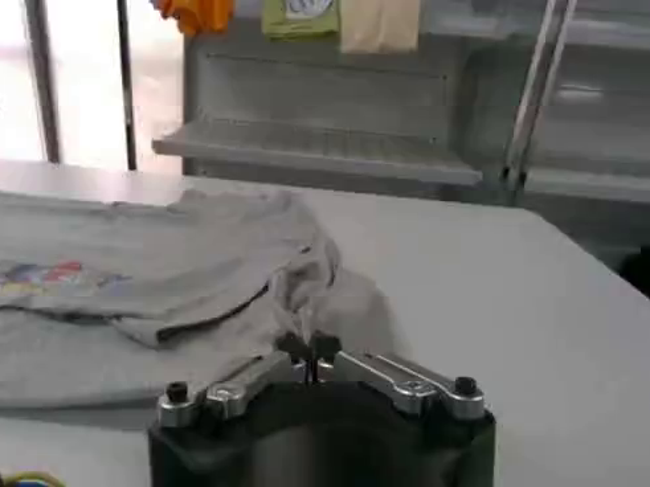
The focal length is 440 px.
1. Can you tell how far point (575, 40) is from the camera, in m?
1.06 m
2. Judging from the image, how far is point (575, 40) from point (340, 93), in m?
0.68 m
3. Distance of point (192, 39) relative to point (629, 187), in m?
1.38 m
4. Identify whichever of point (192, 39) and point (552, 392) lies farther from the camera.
point (192, 39)
